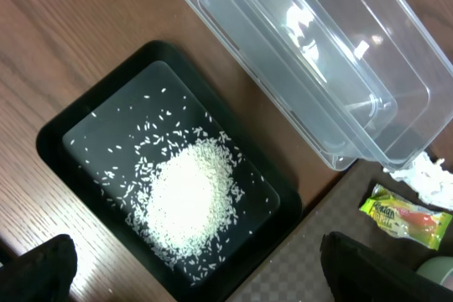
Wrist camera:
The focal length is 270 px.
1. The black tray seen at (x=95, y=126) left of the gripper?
yep
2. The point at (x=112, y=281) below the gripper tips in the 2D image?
yep
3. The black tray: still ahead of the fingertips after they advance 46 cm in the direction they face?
nope
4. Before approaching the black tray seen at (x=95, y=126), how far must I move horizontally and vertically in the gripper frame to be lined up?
12.2 cm left, 4.4 cm down
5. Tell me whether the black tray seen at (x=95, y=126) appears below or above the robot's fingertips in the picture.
above
